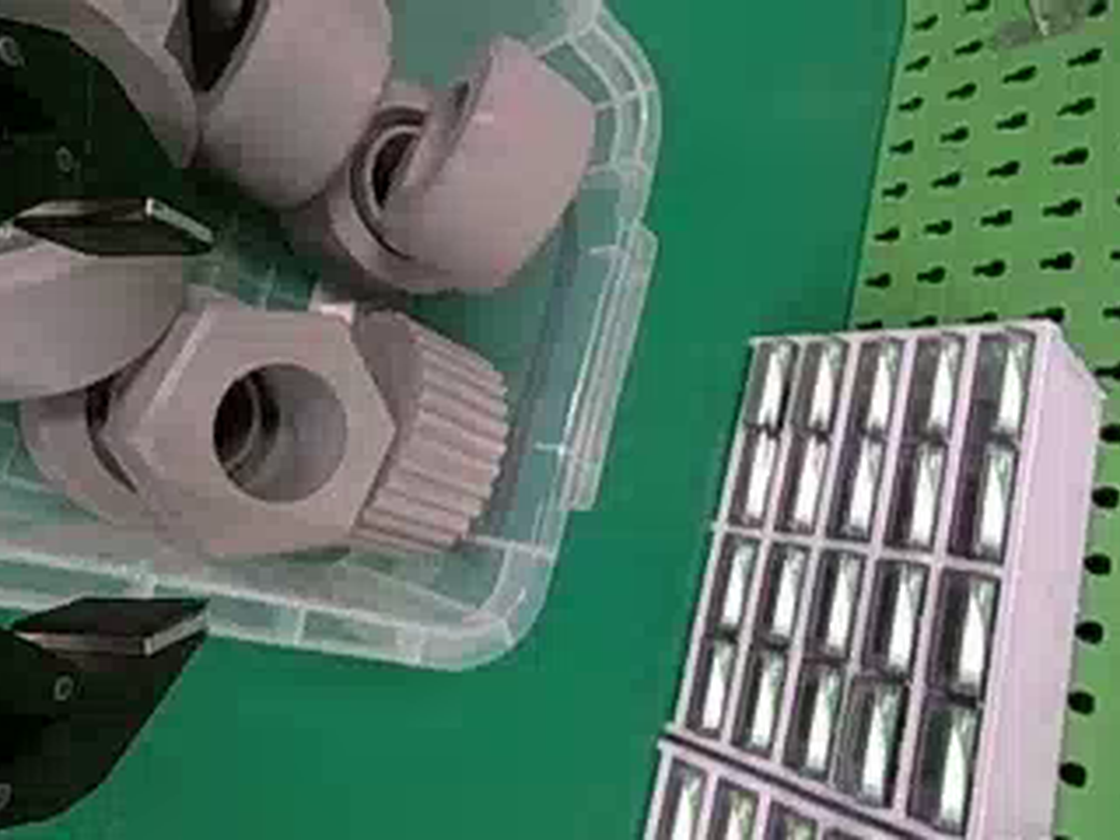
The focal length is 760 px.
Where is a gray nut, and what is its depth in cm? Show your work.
Location: (246, 502)
Edges: (131, 380), (375, 478)
Apparent size = √((375 − 131)² + (478 − 380)²) = 263 px
Actual size ≈ 9.1 cm
Depth = focal length × actual size / apparent size = 760 × 9.1 / 263 = 26.3 cm
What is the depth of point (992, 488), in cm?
46.9
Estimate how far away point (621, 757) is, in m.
0.557
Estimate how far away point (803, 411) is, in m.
0.583
